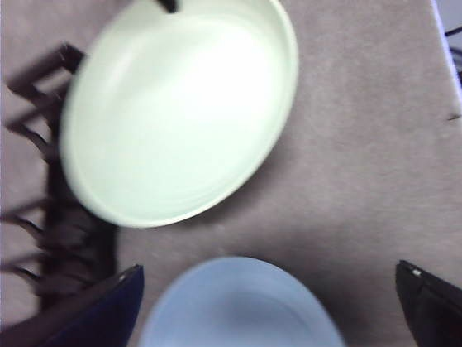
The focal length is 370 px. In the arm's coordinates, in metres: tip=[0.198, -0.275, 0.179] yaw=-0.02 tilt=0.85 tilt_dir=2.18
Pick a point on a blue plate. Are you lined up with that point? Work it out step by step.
Blue plate: pixel (245, 332)
Going straight down, the gripper lands at: (402, 295)
Error right in the picture ≈ -0.131 m
Error up in the picture ≈ -0.028 m
Picture right, in the arm's axes = (cos(yaw), sin(yaw)) = (cos(-0.02), sin(-0.02)) = (1.000, -0.020)
Picture up, in the arm's axes = (-sin(yaw), cos(yaw)) = (0.020, 1.000)
Move = error right × picture right + error up × picture up = -0.131 × (1.000, -0.020) + (-0.028) × (0.020, 1.000) = (-0.132, -0.025) m
Target = tip + move = (0.198, -0.275) + (-0.132, -0.025) = (0.066, -0.300) m
Distance to move = √((-0.132)² + (-0.025)²) = 0.134 m
Lined up (within 0.02 m)? 0.134 ≥ 0.02, so no
